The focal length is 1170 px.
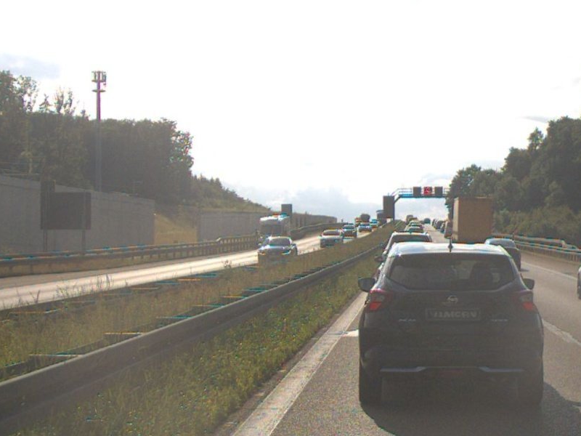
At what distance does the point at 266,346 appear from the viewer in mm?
14378

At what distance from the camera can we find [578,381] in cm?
1240

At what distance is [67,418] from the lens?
306 inches

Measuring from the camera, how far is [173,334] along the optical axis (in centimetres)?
1062

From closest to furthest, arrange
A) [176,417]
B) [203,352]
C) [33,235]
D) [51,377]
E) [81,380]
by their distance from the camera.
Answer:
[51,377], [81,380], [176,417], [203,352], [33,235]

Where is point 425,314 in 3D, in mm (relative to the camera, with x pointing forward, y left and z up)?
(10213, -1177, -804)

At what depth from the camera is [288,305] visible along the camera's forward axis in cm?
1983

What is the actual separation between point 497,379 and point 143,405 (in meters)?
3.56

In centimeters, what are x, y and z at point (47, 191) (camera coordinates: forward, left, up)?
(6756, 1339, 139)

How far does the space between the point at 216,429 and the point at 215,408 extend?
24cm

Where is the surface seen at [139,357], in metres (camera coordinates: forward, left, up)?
(9.39, 1.17, -1.04)

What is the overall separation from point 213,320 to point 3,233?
6189 centimetres

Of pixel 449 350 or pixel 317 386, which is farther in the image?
pixel 317 386

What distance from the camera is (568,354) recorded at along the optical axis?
15293 mm

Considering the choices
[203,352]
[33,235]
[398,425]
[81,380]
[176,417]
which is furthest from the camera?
[33,235]

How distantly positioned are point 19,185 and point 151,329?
65783 millimetres

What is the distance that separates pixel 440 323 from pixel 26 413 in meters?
4.59

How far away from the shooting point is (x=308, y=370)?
13662 millimetres

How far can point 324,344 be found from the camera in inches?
669

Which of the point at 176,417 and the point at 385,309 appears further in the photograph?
the point at 385,309

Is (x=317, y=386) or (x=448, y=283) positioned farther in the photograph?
(x=317, y=386)

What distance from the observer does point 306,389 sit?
12.0 meters

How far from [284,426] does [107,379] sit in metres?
1.83
